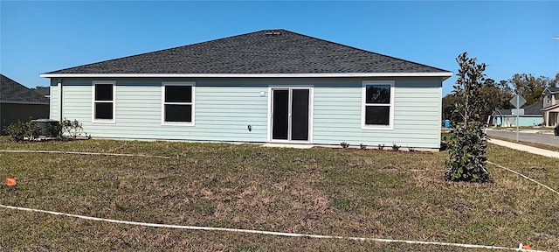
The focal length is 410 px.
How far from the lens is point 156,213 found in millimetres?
4734

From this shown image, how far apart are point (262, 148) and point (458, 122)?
5610 mm

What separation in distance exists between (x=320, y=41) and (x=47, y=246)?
520 inches

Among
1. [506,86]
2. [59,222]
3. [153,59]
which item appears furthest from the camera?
[506,86]

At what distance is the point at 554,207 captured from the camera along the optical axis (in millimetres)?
5238

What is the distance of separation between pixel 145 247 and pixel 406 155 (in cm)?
835

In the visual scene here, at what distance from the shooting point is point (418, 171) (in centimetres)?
786

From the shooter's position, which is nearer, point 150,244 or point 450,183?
point 150,244

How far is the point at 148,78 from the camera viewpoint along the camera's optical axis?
13281 millimetres

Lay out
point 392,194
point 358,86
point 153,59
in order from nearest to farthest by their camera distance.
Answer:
point 392,194
point 358,86
point 153,59

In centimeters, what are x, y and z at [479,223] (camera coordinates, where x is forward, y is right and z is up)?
(449, 221, -107)

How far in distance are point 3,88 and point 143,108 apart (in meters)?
11.3

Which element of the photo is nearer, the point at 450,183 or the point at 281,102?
the point at 450,183

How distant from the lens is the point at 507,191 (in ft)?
20.3

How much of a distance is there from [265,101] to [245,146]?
169 cm

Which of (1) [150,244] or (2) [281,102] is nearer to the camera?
(1) [150,244]

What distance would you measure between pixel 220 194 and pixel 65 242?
227 centimetres

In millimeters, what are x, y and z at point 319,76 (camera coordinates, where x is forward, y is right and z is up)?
(12125, 1183, 1468)

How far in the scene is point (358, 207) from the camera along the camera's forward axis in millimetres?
5062

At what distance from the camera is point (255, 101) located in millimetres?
12789

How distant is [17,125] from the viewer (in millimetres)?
12992

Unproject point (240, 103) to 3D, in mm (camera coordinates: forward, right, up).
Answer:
(12891, -1230, 705)

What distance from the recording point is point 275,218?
462 centimetres
